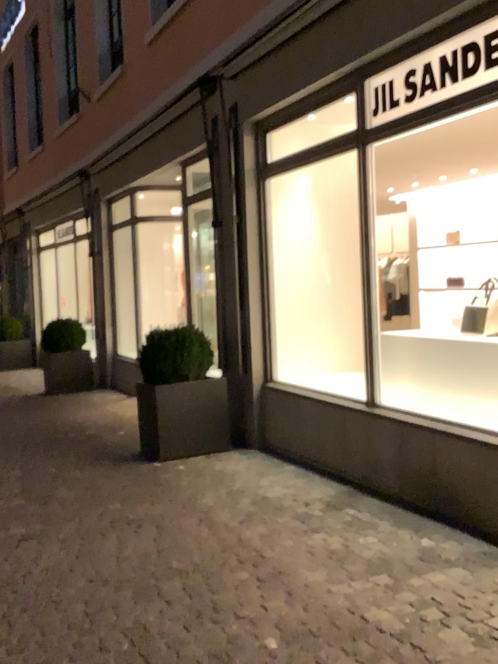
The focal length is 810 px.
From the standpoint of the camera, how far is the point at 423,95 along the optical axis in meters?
4.46

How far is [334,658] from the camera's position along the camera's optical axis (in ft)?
9.27

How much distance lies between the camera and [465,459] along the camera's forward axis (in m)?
4.21

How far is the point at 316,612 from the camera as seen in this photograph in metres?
3.21

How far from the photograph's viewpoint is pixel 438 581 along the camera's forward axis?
344cm

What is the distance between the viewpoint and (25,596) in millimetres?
3629

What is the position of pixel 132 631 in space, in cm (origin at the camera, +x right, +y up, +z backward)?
(-45, -114, -316)

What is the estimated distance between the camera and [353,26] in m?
4.77

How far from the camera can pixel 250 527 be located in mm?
4376

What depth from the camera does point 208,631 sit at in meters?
3.11
